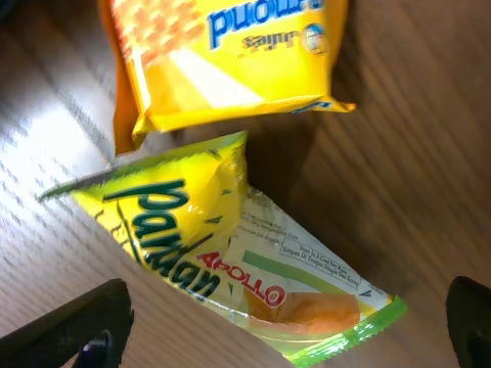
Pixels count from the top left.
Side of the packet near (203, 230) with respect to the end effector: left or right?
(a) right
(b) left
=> (b) left
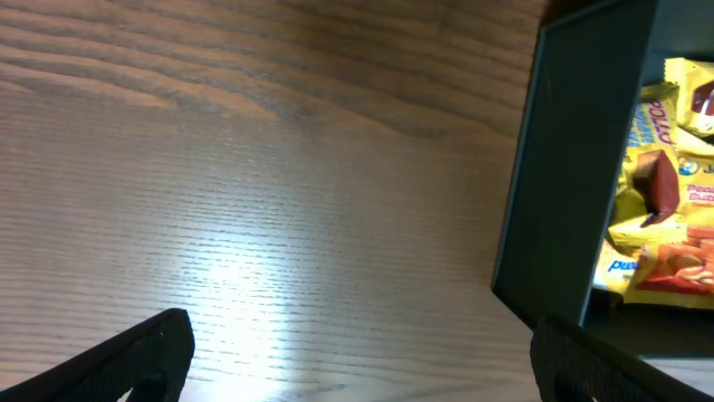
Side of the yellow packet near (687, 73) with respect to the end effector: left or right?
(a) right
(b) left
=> (a) right
